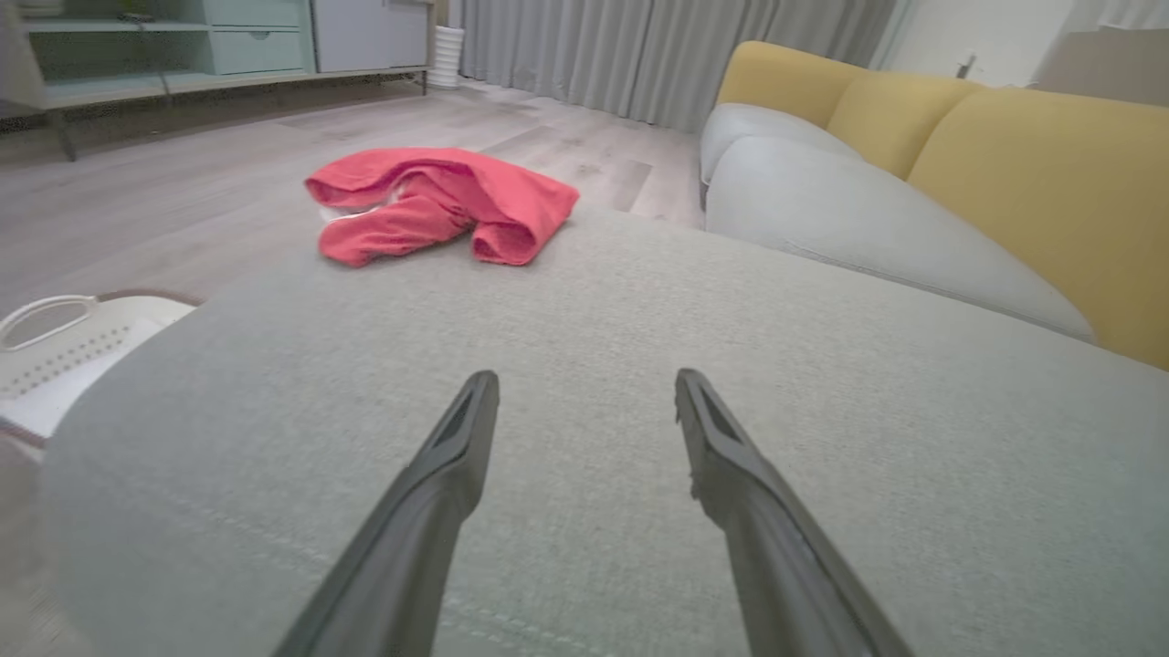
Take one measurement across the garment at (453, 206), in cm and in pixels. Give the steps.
Physical span ≈ 21.4 cm
Edge pixels: (339, 208), (574, 205)
Span in the image = sqrt((574 - 339)^2 + (208 - 205)^2) = 235 px
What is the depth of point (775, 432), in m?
0.249
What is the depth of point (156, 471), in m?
0.196
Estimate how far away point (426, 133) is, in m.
2.000
